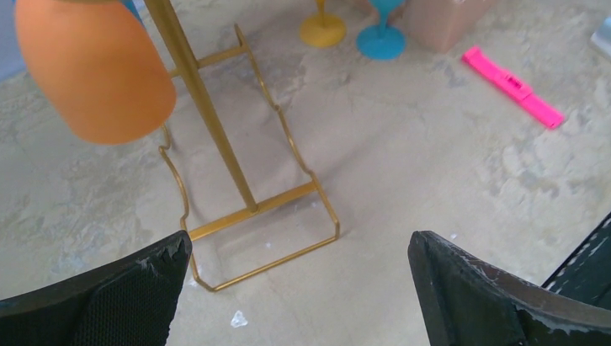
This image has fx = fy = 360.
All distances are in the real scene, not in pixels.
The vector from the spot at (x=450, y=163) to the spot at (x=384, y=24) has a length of 22.9 cm.
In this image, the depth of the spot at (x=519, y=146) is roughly 44.3 cm.
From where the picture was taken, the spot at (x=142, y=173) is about 47.7 cm away.
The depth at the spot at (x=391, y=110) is 48.6 cm.
